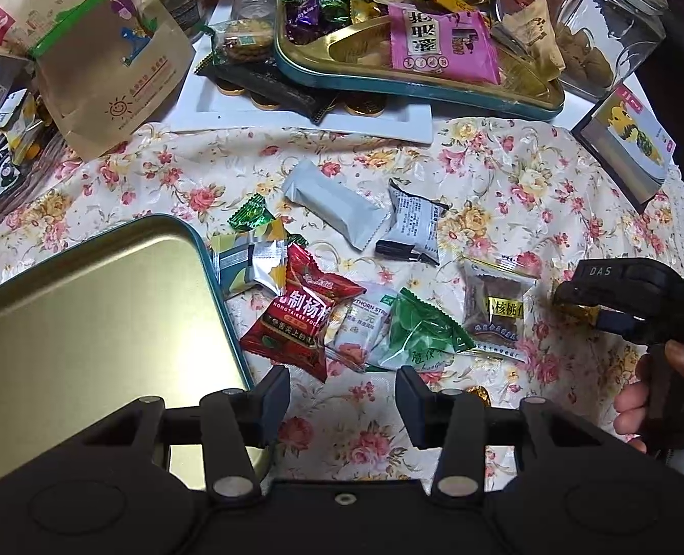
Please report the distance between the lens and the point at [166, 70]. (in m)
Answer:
0.284
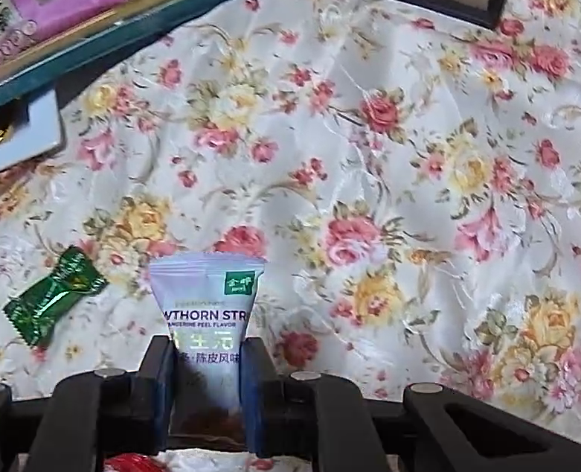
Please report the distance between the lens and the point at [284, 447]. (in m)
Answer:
0.095
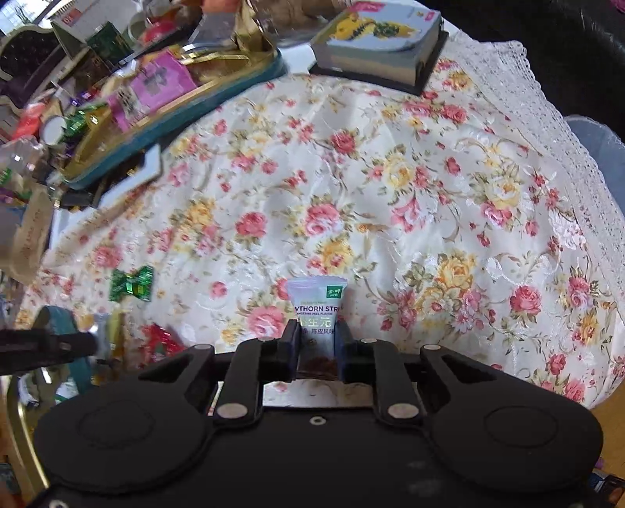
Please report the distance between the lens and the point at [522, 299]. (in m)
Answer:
0.170
